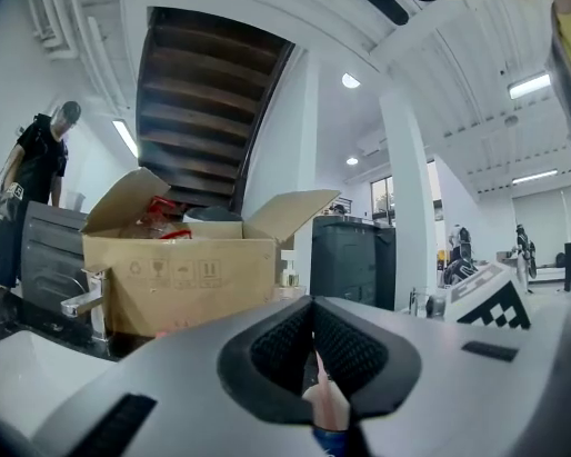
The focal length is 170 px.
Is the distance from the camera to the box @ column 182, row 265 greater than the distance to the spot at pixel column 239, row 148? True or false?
False.
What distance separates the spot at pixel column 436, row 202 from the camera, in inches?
Somewhere near 184 in.
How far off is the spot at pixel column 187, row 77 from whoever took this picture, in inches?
The camera is 44 in from the spot at pixel column 187, row 77.
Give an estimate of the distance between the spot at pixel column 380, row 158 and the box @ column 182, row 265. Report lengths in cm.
The distance is about 687 cm.
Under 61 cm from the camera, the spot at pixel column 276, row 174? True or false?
False.
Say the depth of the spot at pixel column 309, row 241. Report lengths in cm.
Roughly 77 cm.
